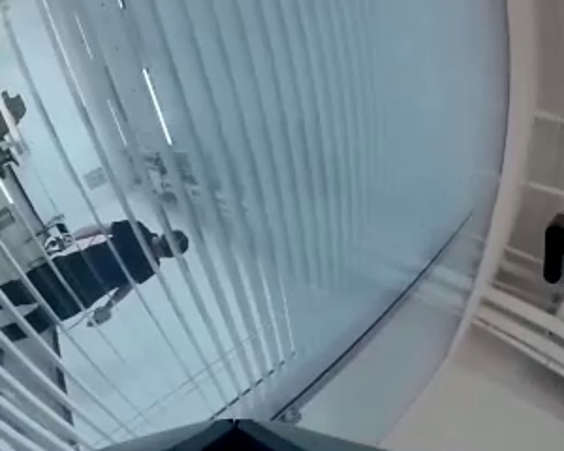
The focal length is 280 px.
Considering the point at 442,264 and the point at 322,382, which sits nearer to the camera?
the point at 322,382

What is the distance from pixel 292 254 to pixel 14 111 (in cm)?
25.8

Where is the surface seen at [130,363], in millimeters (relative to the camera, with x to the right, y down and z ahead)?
(-124, 112, 194)

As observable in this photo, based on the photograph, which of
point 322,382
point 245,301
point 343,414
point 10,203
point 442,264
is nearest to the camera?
point 10,203

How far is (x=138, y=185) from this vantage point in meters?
0.178

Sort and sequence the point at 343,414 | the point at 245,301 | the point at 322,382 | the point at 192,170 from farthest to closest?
1. the point at 343,414
2. the point at 322,382
3. the point at 245,301
4. the point at 192,170

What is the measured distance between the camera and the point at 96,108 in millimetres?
149

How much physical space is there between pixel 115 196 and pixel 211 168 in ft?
0.244

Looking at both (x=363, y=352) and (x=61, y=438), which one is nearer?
(x=61, y=438)

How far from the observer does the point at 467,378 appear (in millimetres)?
1560

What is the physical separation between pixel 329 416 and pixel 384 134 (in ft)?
1.630

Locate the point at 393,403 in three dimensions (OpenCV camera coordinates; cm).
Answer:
(41.5, 59.6, 85.4)

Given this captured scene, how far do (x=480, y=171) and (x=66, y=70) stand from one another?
91.4 cm

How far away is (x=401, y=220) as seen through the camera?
45.2 centimetres

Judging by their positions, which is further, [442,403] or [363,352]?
[442,403]

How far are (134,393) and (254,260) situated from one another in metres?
0.167

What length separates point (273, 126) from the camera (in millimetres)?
245

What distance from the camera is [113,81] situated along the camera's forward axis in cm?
15.2

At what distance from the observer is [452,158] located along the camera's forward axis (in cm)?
55.7

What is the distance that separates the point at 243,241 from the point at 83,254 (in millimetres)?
132

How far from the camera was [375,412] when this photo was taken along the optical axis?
717 mm

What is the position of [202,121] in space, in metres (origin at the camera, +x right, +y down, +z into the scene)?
(-0.055, -0.077, 0.199)

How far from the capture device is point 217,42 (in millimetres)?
191
